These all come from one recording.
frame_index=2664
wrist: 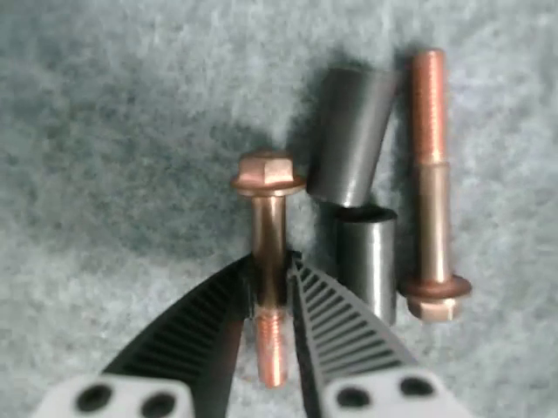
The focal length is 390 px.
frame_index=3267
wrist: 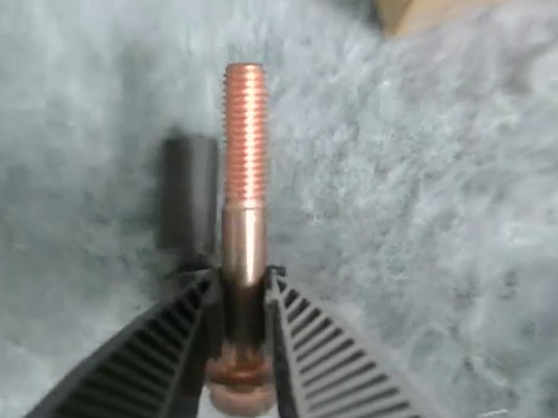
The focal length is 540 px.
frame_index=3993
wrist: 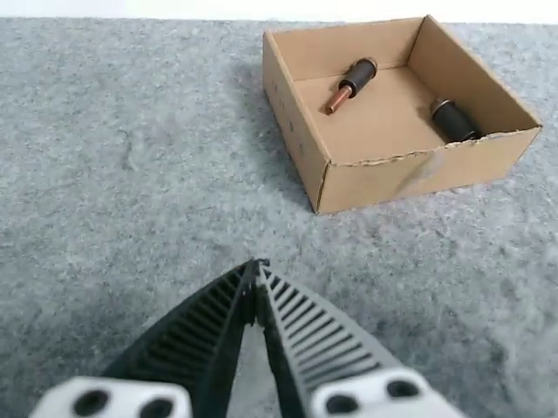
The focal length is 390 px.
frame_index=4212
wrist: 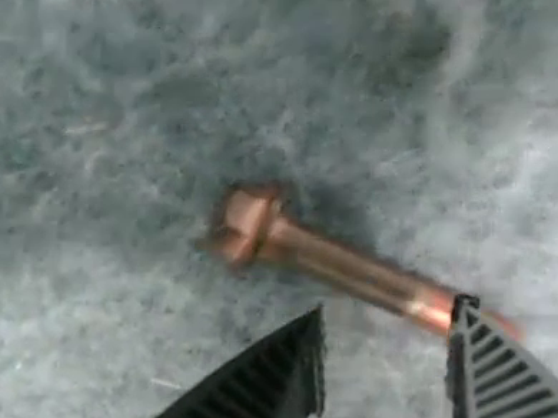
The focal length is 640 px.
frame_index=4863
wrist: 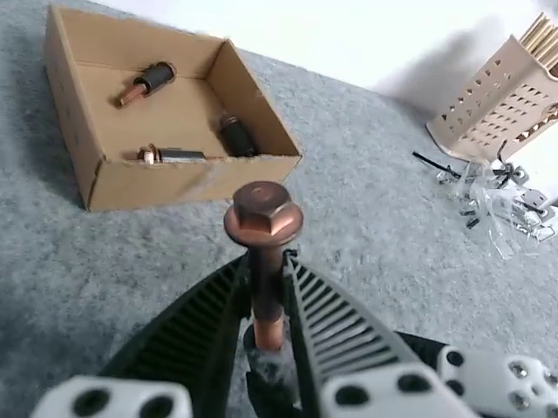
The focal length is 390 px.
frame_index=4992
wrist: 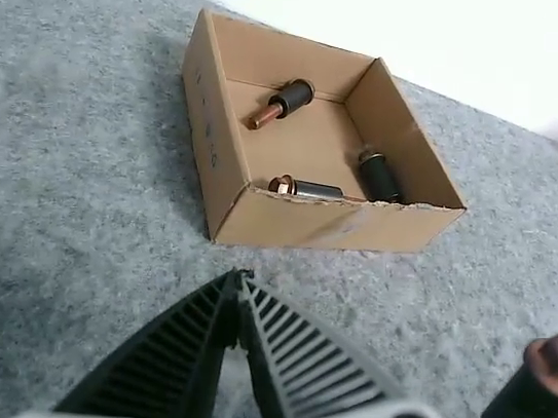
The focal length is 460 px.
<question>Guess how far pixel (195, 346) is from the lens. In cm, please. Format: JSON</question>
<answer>{"result_cm": 9.7}</answer>
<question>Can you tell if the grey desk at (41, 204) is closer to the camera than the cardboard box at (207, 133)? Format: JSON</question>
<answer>{"result": true}</answer>
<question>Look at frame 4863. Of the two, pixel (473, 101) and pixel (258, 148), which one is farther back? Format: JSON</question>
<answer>{"result": "pixel (473, 101)"}</answer>
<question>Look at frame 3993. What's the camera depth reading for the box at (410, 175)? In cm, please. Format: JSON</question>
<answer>{"result_cm": 25.2}</answer>
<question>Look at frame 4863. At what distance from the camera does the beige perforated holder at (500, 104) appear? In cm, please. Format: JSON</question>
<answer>{"result_cm": 52.5}</answer>
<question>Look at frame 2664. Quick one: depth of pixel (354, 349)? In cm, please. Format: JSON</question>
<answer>{"result_cm": 8.7}</answer>
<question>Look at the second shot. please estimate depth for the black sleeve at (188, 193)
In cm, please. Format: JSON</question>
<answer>{"result_cm": 16.0}</answer>
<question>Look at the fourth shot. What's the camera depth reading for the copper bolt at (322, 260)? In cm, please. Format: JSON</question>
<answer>{"result_cm": 13.2}</answer>
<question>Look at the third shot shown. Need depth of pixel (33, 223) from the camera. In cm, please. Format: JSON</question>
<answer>{"result_cm": 25.1}</answer>
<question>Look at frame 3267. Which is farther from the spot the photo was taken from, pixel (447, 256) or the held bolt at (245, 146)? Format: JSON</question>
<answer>{"result": "pixel (447, 256)"}</answer>
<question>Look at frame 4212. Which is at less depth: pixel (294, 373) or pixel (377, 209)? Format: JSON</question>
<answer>{"result": "pixel (294, 373)"}</answer>
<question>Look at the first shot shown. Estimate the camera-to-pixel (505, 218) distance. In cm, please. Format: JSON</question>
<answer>{"result_cm": 11.7}</answer>
